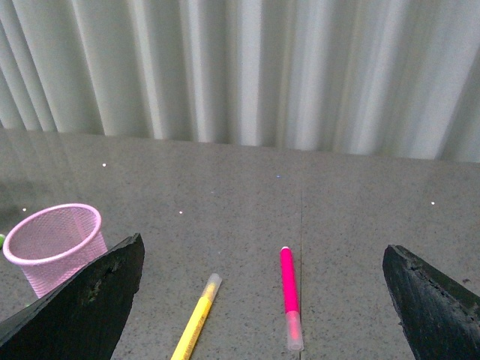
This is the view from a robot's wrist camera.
Without any mirroring error, which side of the gripper does the pink pen seen at [292, 310] show up on in the camera image, right or left?
A) left
B) right
B)
Facing the camera, which way do I nudge the pink pen seen at [292, 310] so it gets nearer the yellow marker seen at [187, 341], my left or right?
A) left
B) right
B)
